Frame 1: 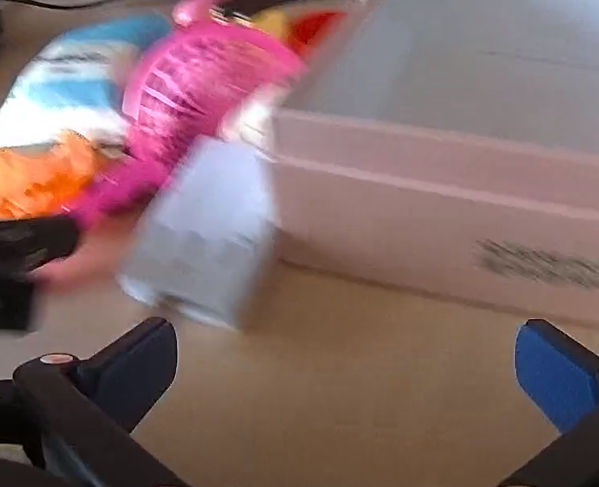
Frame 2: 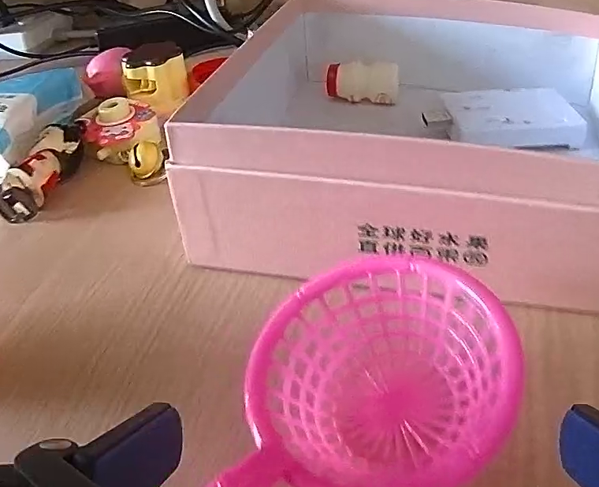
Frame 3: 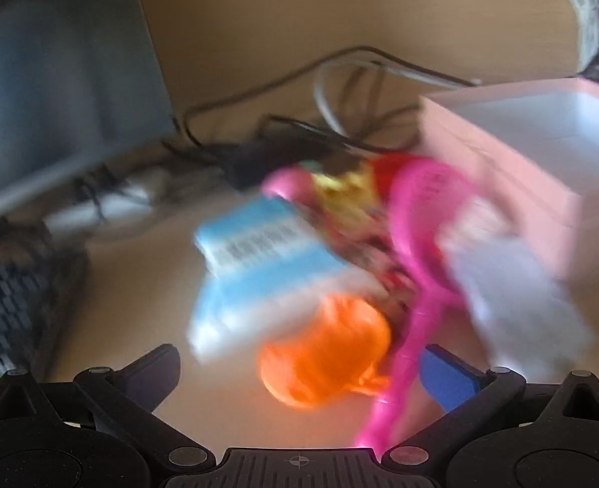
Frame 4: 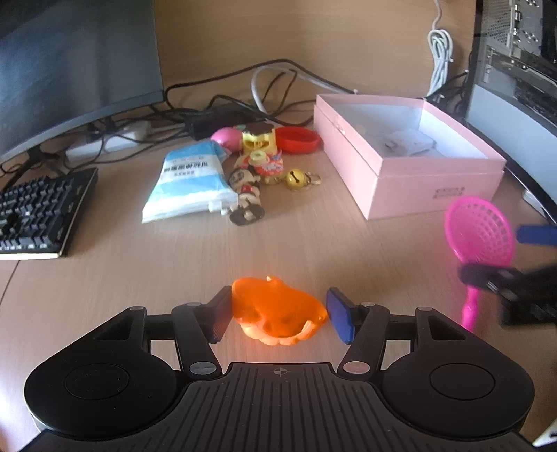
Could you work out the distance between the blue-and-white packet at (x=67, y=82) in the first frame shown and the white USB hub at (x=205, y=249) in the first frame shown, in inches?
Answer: 5.6 inches.
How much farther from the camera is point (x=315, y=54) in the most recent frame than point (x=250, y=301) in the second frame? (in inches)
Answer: 5.5 inches.
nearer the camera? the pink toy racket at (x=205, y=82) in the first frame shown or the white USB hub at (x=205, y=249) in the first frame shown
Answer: The white USB hub.
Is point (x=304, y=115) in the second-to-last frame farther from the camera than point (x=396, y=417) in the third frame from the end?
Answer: Yep.
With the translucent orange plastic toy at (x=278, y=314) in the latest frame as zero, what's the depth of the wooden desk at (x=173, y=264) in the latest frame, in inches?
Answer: 3.2 inches.
